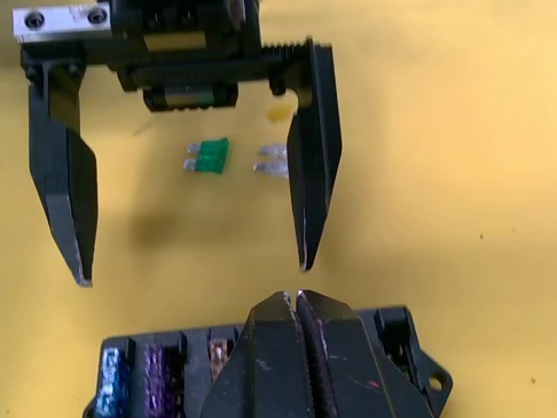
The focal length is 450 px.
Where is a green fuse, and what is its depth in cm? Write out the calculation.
Pixel: (214, 155)
Edge pixels: (191, 155), (227, 155)
Apparent size = 227 - 191 = 36 px
Actual size: about 1.7 cm
Distance from the camera = focal length * actual size / apparent size = 450 * 1.7 / 36 = 21.2 cm
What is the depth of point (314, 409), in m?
0.066
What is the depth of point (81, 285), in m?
0.148
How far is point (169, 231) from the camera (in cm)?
18.1
